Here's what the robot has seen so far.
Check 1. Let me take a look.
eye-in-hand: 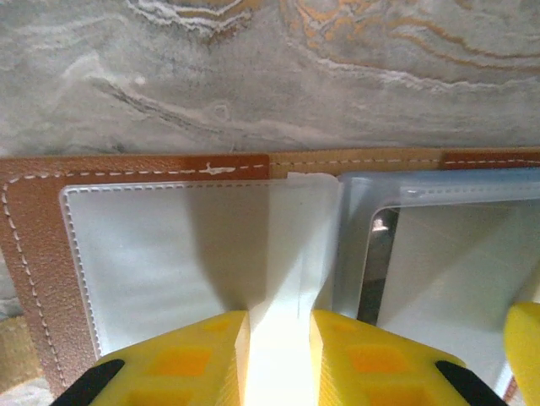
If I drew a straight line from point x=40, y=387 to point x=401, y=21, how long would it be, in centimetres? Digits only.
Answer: 13.0
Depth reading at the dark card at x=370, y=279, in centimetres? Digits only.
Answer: 9.0
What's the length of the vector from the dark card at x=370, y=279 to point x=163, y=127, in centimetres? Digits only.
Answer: 6.5
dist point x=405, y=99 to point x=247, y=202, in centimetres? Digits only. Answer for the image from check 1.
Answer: 4.5
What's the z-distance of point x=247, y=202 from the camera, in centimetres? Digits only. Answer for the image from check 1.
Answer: 7.8
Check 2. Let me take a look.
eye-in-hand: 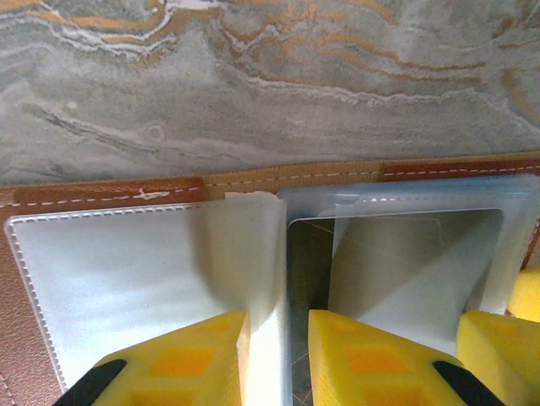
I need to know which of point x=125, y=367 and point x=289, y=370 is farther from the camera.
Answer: point x=289, y=370
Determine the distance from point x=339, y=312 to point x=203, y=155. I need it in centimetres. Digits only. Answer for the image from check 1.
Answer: 5.7
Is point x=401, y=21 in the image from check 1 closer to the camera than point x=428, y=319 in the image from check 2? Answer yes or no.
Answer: yes
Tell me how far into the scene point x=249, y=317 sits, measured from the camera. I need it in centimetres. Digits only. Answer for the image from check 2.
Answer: 8.9
